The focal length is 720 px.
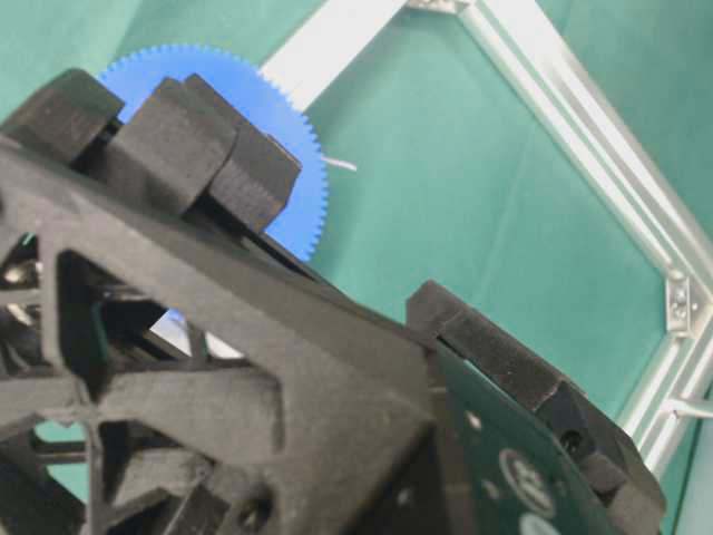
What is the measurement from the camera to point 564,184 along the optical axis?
36.5 cm

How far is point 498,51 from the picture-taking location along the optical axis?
0.362 metres

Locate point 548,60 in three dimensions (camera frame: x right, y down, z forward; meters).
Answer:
(0.098, -0.108, 0.359)

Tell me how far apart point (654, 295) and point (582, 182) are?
6.6 cm

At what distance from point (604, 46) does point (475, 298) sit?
0.146 metres

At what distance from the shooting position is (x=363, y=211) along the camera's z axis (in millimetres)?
359

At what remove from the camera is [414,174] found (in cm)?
36.5

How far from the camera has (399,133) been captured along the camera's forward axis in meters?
0.366

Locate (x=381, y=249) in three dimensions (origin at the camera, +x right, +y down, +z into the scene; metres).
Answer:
(0.015, -0.014, 0.357)

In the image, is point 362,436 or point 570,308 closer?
point 362,436

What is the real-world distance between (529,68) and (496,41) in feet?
0.071

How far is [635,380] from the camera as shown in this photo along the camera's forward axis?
352mm

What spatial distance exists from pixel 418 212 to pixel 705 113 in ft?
0.512

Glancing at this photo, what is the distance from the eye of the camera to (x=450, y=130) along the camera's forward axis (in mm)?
368

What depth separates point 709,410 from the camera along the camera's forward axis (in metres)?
0.345

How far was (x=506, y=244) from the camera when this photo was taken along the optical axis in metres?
0.361

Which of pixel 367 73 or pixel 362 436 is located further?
pixel 367 73

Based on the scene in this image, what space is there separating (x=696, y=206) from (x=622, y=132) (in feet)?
0.182

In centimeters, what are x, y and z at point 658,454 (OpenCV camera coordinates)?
(14.6, 8.4, 34.3)

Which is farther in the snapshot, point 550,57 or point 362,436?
point 550,57

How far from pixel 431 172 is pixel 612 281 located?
4.11 inches
